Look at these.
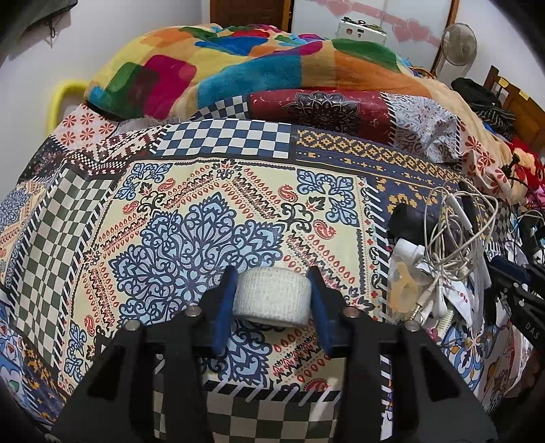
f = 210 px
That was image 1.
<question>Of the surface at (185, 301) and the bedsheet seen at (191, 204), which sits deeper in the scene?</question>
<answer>bedsheet seen at (191, 204)</answer>
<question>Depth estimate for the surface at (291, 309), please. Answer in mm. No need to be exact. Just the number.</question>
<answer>85</answer>
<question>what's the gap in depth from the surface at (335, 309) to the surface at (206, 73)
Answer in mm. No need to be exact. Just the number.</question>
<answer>234</answer>
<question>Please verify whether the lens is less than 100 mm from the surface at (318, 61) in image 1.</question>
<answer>No.</answer>
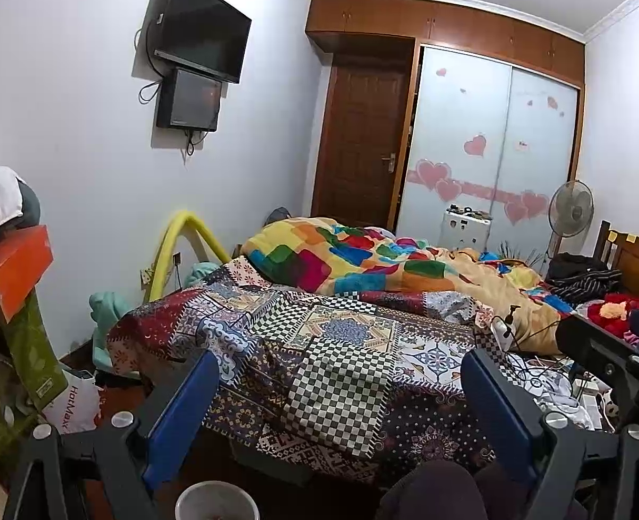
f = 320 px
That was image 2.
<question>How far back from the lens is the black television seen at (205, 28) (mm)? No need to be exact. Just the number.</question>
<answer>1206</answer>
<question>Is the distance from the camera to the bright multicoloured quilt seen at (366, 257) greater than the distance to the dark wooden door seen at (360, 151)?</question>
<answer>No.</answer>
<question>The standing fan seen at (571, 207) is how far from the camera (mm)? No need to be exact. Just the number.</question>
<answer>1706</answer>
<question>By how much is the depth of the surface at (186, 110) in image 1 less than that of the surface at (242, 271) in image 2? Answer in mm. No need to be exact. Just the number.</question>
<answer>855</answer>
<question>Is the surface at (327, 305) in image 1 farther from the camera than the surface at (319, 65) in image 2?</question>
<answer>No.</answer>
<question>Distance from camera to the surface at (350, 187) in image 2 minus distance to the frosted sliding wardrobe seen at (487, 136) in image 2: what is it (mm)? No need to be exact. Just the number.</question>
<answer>1063</answer>
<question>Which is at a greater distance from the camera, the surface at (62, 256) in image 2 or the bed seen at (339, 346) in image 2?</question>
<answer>surface at (62, 256) in image 2</answer>
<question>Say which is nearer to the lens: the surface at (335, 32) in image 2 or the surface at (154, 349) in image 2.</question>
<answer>surface at (154, 349) in image 2</answer>
